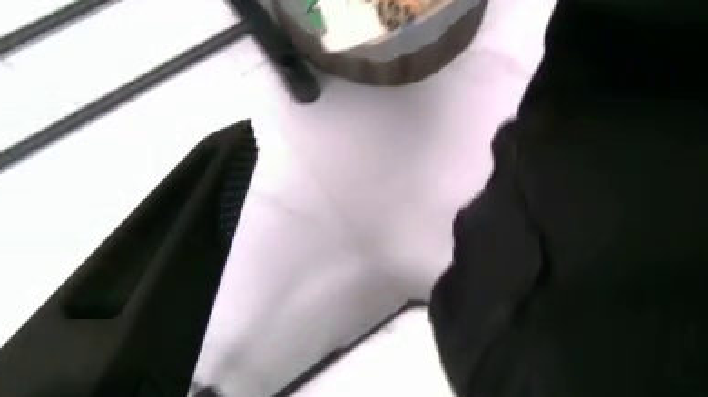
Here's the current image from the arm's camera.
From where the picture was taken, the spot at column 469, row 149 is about 0.83 m away.
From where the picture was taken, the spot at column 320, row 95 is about 0.84 m away.
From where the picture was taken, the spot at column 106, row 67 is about 0.83 m away.
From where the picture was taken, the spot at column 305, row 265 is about 0.78 m away.
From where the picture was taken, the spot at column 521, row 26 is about 0.88 m away.
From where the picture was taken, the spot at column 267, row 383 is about 0.74 m away.
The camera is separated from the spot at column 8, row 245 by 0.77 m.
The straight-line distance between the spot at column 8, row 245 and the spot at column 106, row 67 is 0.25 m.
